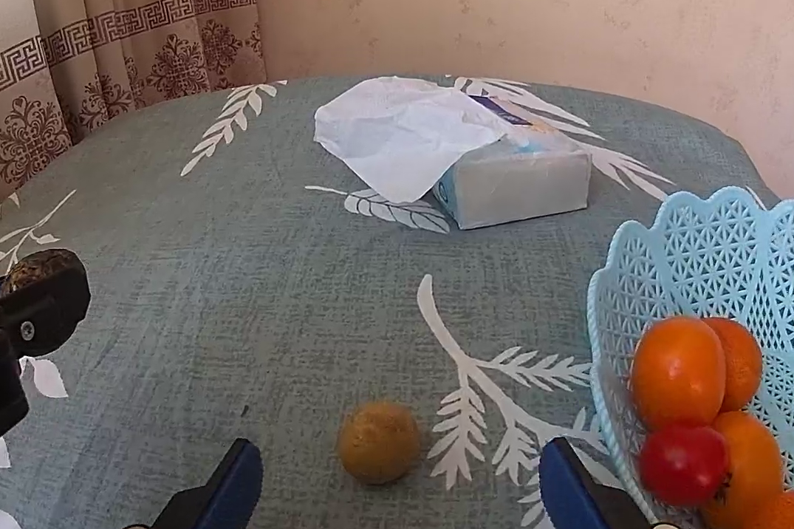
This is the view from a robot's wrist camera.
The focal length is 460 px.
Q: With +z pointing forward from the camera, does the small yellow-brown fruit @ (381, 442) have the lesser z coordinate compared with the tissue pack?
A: yes
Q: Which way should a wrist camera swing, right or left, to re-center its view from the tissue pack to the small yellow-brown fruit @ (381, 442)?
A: left
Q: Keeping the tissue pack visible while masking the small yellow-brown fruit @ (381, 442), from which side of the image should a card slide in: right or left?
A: left
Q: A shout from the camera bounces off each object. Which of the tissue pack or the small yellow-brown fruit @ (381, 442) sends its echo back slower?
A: the tissue pack
